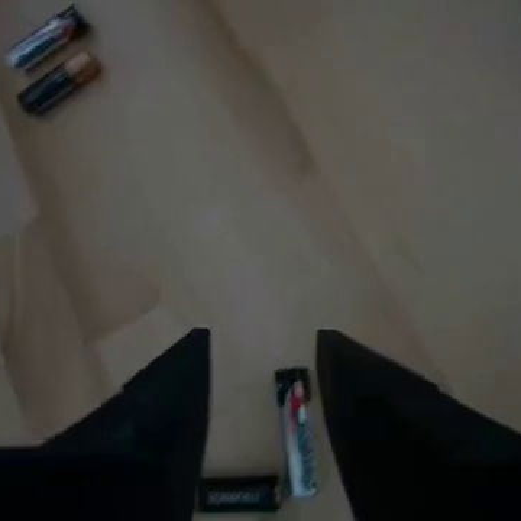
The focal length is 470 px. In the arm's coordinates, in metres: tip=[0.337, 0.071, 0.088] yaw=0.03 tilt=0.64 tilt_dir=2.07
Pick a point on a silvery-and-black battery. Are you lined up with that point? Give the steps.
Silvery-and-black battery: at (293, 378)
Where the gripper would land if it went straight down: (320, 349)
Gap right in the picture ≈ -0.011 m
Gap up in the picture ≈ -0.012 m
Picture right, in the arm's axes = (cos(yaw), sin(yaw)) = (cos(0.03), sin(0.03)) = (1.000, 0.030)
Picture up, in the arm's axes = (-sin(yaw), cos(yaw)) = (-0.030, 1.000)
Move = gap right · picture right + gap up · picture up = -0.011 · (1.000, 0.030) + (-0.012) · (-0.030, 1.000) = (-0.011, -0.012) m
New position = tip + move = (0.337, 0.071) + (-0.011, -0.012) = (0.326, 0.059) m
Length of the move = √((-0.011)² + (-0.012)²) = 0.016 m
Lined up (within 0.02 m)? 0.016 < 0.02, so yes
